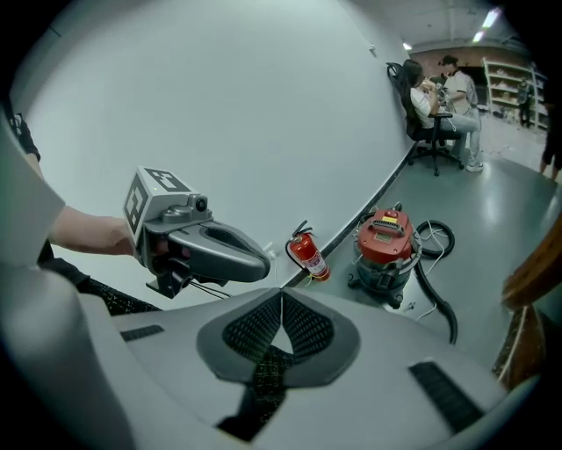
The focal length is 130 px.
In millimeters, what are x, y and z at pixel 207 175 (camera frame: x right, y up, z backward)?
(-301, 192, -482)

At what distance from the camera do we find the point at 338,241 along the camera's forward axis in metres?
0.994

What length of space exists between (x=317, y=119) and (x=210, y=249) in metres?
0.784

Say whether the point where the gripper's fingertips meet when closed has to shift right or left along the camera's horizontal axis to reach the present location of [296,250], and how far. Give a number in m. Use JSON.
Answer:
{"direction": "right", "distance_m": 0.086}

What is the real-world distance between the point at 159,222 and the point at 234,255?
87 millimetres

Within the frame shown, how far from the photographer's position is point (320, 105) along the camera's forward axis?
55.8cm

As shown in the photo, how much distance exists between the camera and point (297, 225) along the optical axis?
76.7cm

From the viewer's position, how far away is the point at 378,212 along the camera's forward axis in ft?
1.762

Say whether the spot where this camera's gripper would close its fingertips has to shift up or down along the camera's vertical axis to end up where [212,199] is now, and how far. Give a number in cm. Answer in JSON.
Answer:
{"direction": "up", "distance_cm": 15.0}

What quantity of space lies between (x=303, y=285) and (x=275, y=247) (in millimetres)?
420

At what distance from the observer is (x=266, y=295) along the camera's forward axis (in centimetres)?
9.2

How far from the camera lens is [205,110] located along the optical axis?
14.93 inches

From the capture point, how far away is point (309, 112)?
55.2 cm

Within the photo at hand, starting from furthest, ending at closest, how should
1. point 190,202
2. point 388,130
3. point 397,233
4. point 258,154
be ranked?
point 388,130
point 258,154
point 397,233
point 190,202

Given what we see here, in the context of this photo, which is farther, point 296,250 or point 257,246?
point 296,250

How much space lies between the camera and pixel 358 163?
81.8 centimetres

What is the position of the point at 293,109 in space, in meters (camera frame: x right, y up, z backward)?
(0.059, 0.543, -0.519)

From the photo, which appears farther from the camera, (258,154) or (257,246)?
(258,154)

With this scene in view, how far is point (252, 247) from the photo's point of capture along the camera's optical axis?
14.4cm

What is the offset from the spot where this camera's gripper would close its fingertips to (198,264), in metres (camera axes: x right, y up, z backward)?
(-0.070, 0.014, -0.001)

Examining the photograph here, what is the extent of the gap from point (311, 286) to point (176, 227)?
957mm

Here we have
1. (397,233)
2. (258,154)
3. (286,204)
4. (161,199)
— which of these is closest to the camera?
(161,199)

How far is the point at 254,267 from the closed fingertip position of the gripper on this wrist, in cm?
2.3

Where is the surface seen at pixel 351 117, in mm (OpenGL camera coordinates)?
(455, 683, -662)

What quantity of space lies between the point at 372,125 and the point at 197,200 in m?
1.246

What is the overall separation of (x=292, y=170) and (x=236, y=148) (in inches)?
11.21
